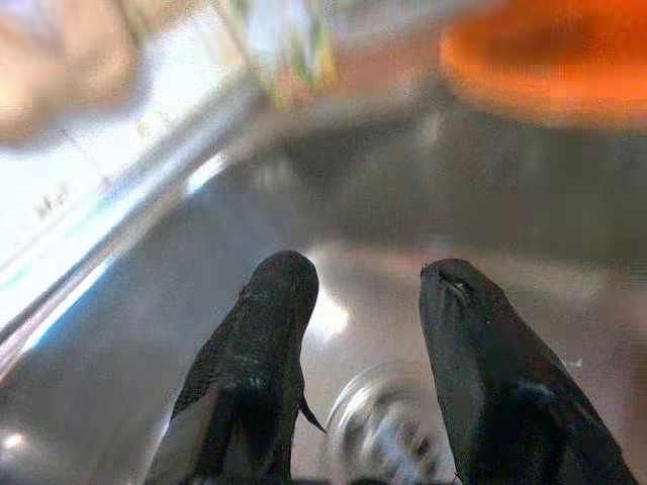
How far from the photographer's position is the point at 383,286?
0.378 m

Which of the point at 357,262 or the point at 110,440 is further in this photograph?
the point at 357,262

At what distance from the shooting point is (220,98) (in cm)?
43.6

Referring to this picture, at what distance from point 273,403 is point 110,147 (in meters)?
0.396

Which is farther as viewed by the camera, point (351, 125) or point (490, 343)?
point (351, 125)

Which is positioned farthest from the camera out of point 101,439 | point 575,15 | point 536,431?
point 101,439

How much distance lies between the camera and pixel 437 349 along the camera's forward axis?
0.292 ft

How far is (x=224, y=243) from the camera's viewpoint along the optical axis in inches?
14.56

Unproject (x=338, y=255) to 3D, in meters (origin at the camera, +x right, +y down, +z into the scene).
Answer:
(0.009, 0.010, 0.412)

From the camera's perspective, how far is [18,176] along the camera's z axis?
0.337 meters

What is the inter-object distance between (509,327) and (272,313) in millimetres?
41

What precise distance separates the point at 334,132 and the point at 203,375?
285 mm

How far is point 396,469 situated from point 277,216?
233mm

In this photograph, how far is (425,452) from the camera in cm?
27.8

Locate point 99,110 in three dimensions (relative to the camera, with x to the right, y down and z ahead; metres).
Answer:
(-0.212, -0.125, 0.370)

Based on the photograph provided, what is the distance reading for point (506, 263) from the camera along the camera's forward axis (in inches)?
12.57

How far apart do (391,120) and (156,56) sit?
0.871ft

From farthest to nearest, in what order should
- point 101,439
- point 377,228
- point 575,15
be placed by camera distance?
point 377,228, point 101,439, point 575,15

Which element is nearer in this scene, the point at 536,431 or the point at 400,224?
the point at 536,431

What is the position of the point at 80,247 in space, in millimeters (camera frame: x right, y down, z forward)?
(-210, 1, 339)

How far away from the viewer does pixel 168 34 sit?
408 mm

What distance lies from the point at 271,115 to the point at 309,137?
6.3cm

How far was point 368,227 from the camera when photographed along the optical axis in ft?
1.270
